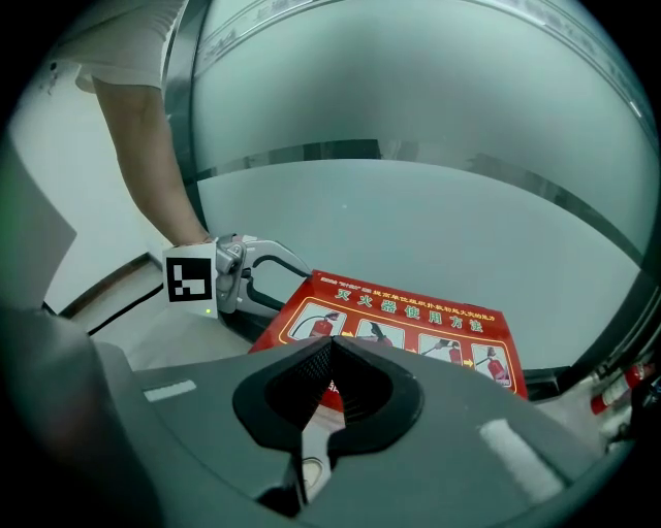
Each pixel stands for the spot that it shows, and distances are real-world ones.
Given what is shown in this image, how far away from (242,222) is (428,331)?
22.10 inches

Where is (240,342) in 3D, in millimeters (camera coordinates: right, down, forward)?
(-447, 400, 635)

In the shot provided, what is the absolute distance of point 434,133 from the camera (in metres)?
0.202

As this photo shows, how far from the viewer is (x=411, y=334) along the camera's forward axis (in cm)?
17.8

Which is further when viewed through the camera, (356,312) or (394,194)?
(394,194)

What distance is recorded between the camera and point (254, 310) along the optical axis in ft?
0.655

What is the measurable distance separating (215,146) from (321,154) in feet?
1.293

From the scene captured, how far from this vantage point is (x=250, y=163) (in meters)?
0.359

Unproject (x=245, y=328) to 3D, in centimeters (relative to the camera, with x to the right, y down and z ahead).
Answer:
(-43.2, 33.8, 67.5)

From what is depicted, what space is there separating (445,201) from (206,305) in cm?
41.4

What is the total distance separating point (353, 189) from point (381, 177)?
0.061 meters

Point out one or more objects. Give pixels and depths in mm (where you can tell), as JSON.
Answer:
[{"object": "curved glass wall", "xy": [413, 187]}, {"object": "lid", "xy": [413, 331], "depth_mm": 181}]

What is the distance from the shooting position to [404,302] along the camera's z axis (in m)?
0.219

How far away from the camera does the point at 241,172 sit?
380 millimetres

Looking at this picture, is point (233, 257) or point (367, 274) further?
point (367, 274)

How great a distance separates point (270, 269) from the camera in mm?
500

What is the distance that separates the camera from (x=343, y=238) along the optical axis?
1.204ft

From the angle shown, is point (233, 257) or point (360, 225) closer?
point (233, 257)
